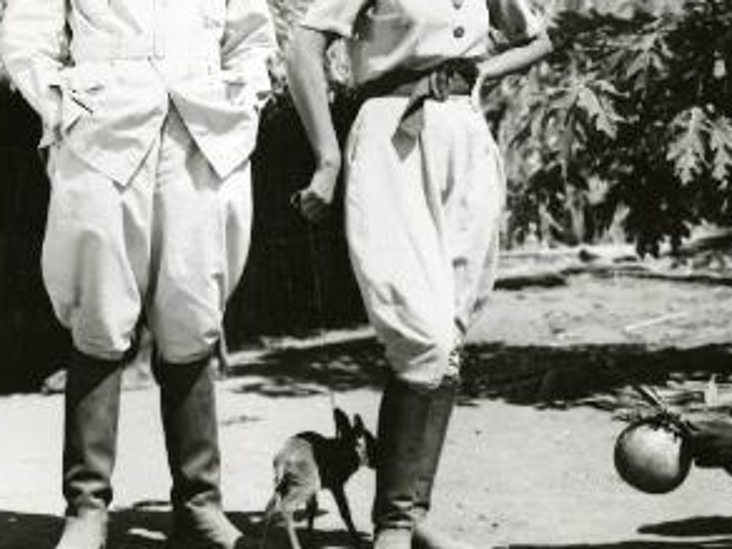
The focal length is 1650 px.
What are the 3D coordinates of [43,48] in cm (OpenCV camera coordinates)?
(-74, -52, 384)

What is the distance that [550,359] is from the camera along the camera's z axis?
842cm

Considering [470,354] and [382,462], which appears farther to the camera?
[470,354]

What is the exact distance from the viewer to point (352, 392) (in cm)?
760

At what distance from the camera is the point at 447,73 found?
403 cm

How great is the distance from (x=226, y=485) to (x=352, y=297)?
5762 mm

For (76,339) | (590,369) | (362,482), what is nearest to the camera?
(76,339)

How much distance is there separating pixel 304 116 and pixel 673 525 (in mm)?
1589

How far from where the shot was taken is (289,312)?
34.0 feet

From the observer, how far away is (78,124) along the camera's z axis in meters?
3.80

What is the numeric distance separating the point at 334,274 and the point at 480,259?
6.81 metres

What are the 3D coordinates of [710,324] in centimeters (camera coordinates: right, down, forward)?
(201, 29, 953)

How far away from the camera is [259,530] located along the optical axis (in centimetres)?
430

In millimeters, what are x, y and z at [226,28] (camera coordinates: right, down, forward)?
(-346, -612, 4117)

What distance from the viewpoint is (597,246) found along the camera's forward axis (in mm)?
14339

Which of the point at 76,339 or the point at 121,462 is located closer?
the point at 76,339

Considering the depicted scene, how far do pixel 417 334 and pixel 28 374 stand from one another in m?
5.18

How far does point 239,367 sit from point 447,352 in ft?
16.1

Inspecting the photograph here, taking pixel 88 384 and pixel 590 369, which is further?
pixel 590 369

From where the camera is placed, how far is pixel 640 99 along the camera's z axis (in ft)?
22.0

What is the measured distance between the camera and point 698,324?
9559mm

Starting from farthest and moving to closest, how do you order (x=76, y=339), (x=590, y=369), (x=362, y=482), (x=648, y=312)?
(x=648, y=312) → (x=590, y=369) → (x=362, y=482) → (x=76, y=339)

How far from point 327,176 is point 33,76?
0.70m
